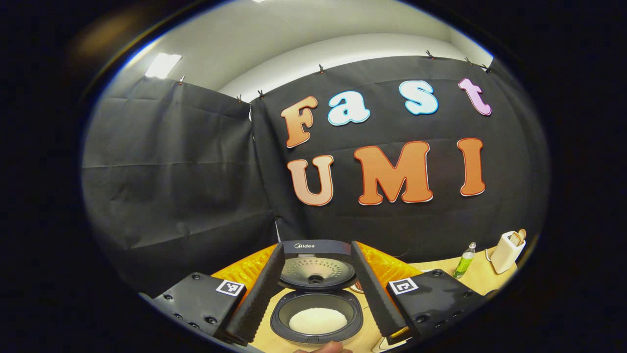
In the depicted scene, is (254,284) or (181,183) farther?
(181,183)

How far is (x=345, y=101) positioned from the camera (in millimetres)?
774

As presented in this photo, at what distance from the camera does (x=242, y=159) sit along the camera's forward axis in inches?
40.19

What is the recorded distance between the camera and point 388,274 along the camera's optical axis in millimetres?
82

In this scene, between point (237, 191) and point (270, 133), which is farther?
point (270, 133)

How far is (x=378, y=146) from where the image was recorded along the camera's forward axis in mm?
696

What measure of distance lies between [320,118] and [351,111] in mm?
200

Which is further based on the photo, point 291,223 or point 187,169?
point 291,223

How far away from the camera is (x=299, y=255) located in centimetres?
26.1

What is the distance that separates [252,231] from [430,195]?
105.3cm

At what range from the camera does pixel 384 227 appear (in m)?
0.71

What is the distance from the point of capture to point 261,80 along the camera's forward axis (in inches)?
50.25

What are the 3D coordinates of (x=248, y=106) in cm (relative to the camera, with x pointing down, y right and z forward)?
(-73.4, -60.6, 119.6)

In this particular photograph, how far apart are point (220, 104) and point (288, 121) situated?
1.865 feet

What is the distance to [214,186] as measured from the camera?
29.92 inches

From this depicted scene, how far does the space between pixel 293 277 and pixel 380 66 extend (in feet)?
3.84

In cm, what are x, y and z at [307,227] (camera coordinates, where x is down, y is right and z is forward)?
(38.0, -4.8, 101.6)

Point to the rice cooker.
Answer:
(316,314)
